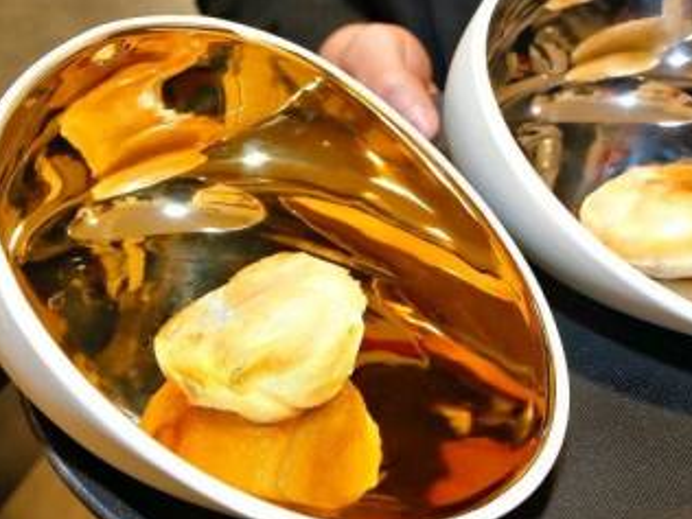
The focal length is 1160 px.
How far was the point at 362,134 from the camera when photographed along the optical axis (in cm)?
45

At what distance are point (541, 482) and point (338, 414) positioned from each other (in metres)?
0.07

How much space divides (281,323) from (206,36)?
132 millimetres

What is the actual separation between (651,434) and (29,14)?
0.56 meters

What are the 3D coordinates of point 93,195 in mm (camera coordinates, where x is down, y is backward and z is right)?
(-23, -427, -93)

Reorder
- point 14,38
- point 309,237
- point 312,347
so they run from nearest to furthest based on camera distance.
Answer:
point 312,347
point 309,237
point 14,38

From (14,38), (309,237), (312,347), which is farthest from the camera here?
(14,38)

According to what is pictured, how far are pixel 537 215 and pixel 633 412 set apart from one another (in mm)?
72

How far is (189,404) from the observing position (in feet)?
1.20

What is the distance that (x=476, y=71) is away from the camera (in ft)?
1.36

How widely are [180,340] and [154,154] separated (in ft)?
0.33

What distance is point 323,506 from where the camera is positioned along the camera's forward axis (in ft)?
1.10

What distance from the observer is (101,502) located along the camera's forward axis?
33 centimetres

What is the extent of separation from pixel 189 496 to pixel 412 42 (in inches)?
12.5

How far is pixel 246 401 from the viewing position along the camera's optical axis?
36 centimetres

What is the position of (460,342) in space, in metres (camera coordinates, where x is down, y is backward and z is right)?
(0.03, -0.40, 0.04)

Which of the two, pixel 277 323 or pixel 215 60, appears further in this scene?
pixel 215 60

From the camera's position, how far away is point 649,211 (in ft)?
1.39

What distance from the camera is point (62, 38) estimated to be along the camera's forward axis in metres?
0.75

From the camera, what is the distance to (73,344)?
367mm

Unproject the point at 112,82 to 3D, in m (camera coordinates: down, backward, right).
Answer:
(-0.07, -0.43, -0.09)

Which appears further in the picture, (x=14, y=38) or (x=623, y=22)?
(x=14, y=38)
